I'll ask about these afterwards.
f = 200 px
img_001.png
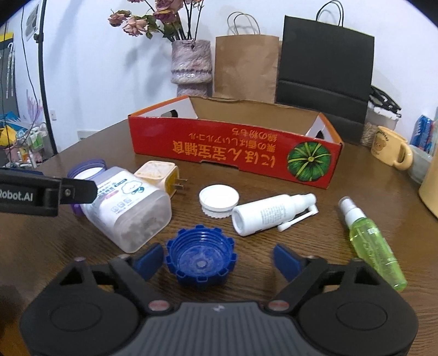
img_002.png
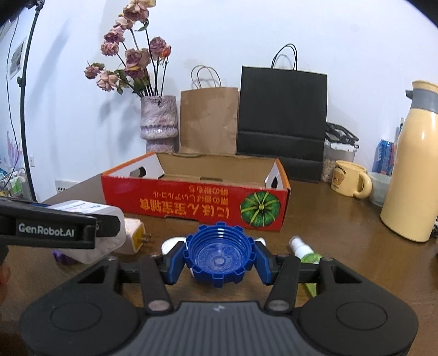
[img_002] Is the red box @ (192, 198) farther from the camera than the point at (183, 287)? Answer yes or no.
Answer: Yes
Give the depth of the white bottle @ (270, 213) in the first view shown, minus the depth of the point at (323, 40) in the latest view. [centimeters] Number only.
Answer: -29
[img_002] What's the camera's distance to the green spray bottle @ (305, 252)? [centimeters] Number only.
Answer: 22
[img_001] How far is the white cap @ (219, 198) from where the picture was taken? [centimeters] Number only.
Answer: 21
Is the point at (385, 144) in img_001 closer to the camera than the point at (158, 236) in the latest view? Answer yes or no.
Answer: No
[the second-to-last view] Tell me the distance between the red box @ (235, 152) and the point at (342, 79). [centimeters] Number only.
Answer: 39
